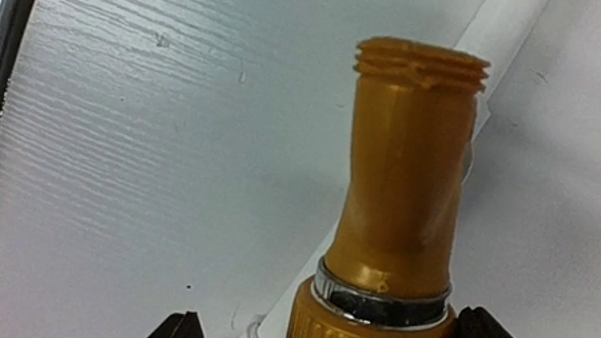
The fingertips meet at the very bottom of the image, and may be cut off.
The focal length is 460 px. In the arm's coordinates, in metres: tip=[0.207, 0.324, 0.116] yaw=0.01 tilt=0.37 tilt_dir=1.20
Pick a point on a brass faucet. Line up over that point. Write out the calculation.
Brass faucet: pixel (408, 169)
Where the gripper would land: (335, 331)
Gap right in the image ~ 0.009 m
Gap up in the image ~ 0.042 m
Image right, in the arm's axes = (cos(yaw), sin(yaw)) = (cos(0.01), sin(0.01)) = (1.000, 0.010)
Image up, in the arm's axes = (-sin(yaw), cos(yaw)) = (-0.010, 1.000)
Move = gap right * image right + gap up * image up = 0.009 * (1.000, 0.010) + 0.042 * (-0.010, 1.000) = (0.009, 0.042) m
Target = tip + move = (0.207, 0.324) + (0.009, 0.042) = (0.216, 0.366) m
Length of the move = sqrt(0.009**2 + 0.042**2) = 0.043 m
Lined up to begin with (within 0.02 m)? 0.043 >= 0.02, so no
